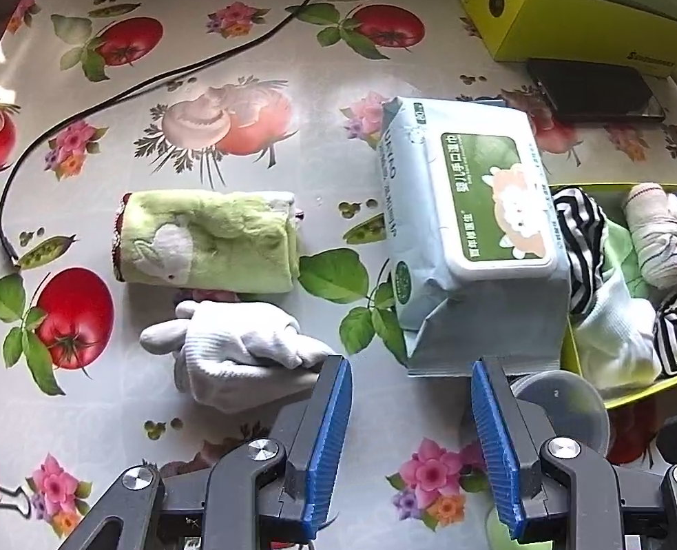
Query: How far apart are the point at column 400, row 205 and the point at column 170, row 75 in real space, point to point?
[a] 22.6 cm
[b] 5.6 cm
[c] 11.2 cm
[d] 2.8 cm
Result: a
Query: depth of the point at column 676, row 27
[a] 91.5 cm
[b] 15.6 cm
[c] 50.8 cm
[d] 28.2 cm
Result: d
Query: Distance of the point at column 170, row 75 from camera < 21 cm?
[a] No
[b] Yes
Result: a
Query: How far away from the viewer does the point at column 419, row 389 sit?
[a] 24.5 cm
[b] 14.9 cm
[c] 40.4 cm
[d] 9.1 cm
Result: a
Query: From the viewpoint of this shot, is the point at column 136, row 162 under 20 cm away?
[a] Yes
[b] No
Result: b
Query: How far off is the point at column 134, row 249 from whoever took this picture?
[a] 22.6 cm
[b] 15.4 cm
Result: a
Query: Need depth of the point at column 221, row 411 from the camera.
[a] 23.5 cm
[b] 11.8 cm
[c] 3.0 cm
[d] 6.0 cm
Result: a
